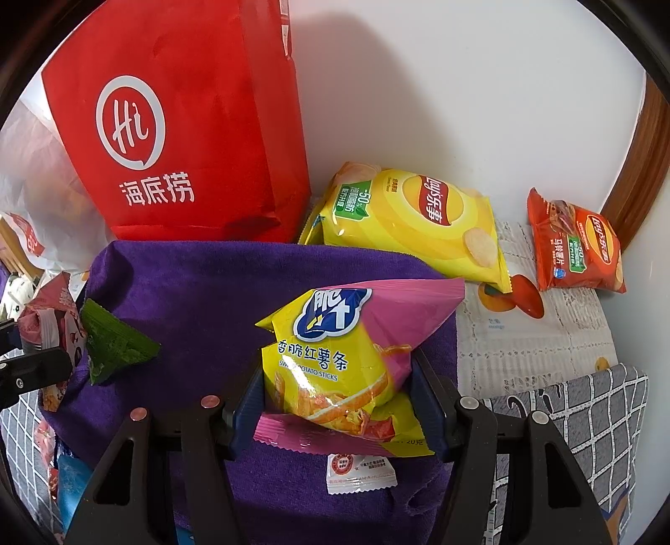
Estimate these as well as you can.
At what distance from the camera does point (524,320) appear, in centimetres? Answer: 19.1 cm
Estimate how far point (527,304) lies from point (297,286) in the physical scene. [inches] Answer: 8.4 in
